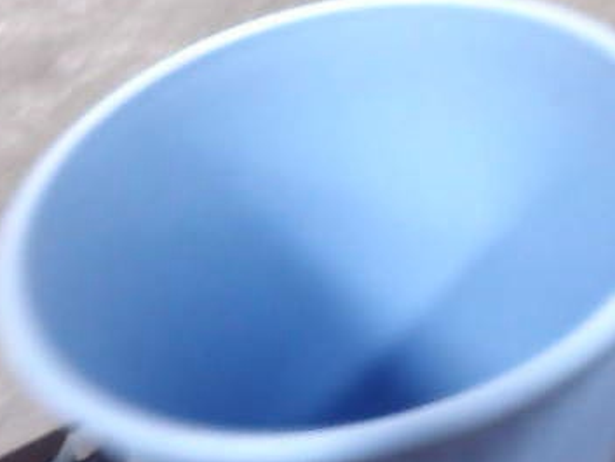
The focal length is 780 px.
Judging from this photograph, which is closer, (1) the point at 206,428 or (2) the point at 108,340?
(2) the point at 108,340

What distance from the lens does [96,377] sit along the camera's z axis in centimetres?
9.8

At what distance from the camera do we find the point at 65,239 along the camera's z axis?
10.6cm

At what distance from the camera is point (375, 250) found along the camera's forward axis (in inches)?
5.82

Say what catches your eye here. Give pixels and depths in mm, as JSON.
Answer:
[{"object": "cup", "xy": [356, 258], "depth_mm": 149}]

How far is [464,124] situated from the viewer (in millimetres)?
125

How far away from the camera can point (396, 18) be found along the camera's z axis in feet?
0.40

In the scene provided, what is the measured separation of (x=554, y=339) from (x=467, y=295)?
0.067 ft

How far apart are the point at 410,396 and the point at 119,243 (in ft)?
0.28

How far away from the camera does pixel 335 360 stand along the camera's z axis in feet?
0.53

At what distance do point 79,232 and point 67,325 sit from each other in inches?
0.58

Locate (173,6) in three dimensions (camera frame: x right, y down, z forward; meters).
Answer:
(-0.064, -0.108, 0.398)

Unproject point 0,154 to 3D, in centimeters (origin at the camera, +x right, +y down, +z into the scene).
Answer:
(-11.7, -2.9, 32.5)

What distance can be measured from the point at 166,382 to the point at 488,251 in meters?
0.06

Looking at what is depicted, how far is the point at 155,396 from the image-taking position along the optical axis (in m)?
0.12

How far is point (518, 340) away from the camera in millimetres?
145

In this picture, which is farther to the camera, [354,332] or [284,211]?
[354,332]

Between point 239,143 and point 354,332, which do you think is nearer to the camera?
point 239,143
